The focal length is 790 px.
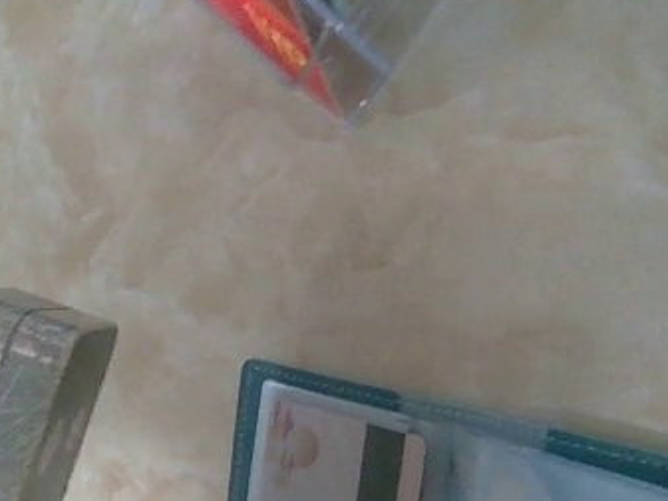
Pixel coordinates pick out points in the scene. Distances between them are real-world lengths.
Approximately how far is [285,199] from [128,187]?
0.081 metres

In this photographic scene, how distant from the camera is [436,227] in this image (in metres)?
0.223

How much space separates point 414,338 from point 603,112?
7.5 cm

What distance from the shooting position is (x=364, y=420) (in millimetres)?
221

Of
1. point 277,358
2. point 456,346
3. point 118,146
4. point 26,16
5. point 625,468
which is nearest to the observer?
point 625,468

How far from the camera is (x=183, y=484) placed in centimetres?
27.3

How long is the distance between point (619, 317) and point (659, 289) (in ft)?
0.035

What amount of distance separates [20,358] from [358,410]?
122 millimetres

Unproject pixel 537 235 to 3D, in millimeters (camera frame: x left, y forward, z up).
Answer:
(-51, 205, 3)

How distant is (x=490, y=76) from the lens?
8.58 inches

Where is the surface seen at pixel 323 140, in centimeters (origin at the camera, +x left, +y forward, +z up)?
(0.4, 24.9, 3.4)

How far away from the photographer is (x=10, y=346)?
121 millimetres

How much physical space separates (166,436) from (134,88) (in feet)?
0.443

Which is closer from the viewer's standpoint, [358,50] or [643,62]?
[643,62]

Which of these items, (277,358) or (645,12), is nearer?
(645,12)

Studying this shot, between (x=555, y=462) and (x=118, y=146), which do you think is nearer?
(x=555, y=462)

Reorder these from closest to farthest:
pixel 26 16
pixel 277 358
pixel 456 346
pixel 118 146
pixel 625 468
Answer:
pixel 625 468
pixel 456 346
pixel 277 358
pixel 118 146
pixel 26 16

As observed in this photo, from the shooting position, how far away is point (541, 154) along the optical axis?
20.7 cm

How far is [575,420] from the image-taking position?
7.64 inches

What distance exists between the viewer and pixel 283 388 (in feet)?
0.797

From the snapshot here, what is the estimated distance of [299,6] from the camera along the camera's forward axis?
204 mm

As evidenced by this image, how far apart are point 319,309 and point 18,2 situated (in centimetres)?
22.6

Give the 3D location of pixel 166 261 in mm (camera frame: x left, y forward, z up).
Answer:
(62, 288, -4)
